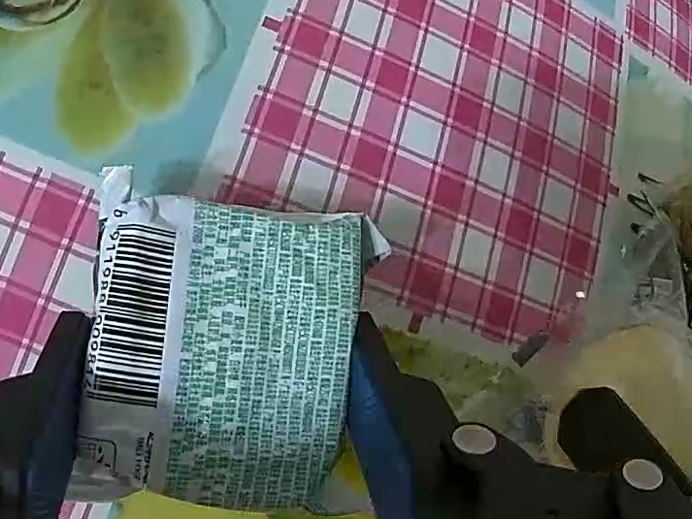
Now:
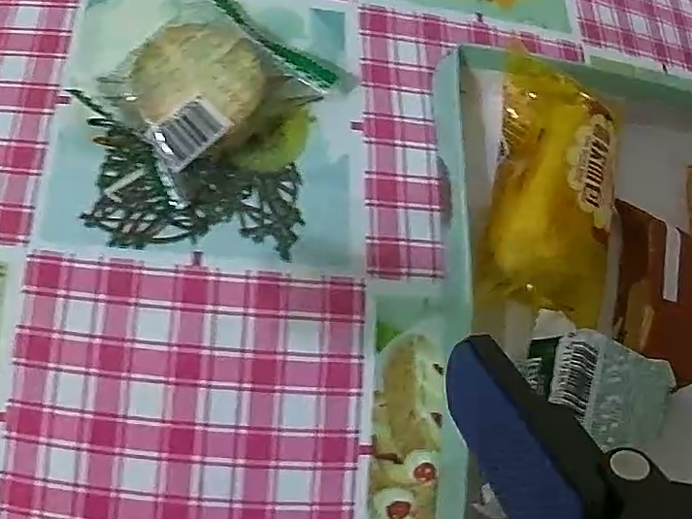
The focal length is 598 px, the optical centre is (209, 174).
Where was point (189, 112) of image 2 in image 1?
out of view
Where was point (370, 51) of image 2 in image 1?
out of view
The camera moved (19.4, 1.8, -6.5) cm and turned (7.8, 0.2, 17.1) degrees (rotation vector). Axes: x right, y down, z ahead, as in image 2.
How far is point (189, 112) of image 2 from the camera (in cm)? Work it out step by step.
Same point in image 1: out of view, so can't triangulate
Depth by eye ≈ 21.2 cm
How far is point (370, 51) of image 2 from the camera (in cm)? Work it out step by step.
Same point in image 1: out of view, so can't triangulate
Depth by eye ≈ 24.8 cm
